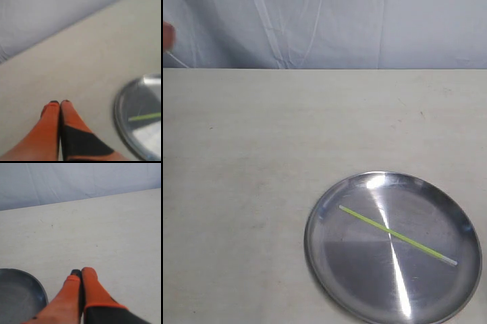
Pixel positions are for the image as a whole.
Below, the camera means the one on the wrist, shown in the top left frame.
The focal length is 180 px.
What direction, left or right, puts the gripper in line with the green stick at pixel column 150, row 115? right
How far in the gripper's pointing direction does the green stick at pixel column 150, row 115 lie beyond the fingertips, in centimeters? 26.0
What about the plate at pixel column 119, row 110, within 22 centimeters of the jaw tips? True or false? false
